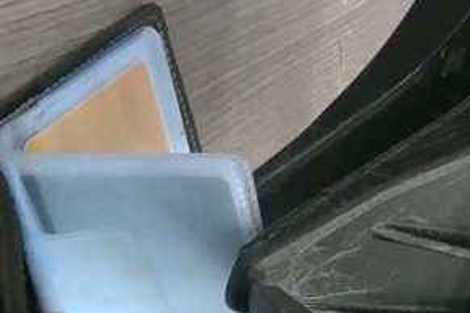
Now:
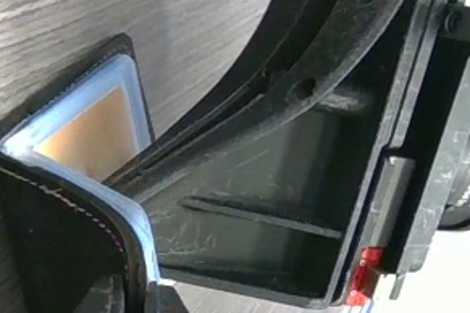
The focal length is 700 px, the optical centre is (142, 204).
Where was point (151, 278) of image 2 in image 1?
moved
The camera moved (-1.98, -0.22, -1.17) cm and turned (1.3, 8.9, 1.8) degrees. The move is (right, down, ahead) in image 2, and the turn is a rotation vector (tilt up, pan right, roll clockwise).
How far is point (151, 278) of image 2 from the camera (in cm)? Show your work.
Same point in image 1: it moved, so can't triangulate
Depth ≈ 14.2 cm
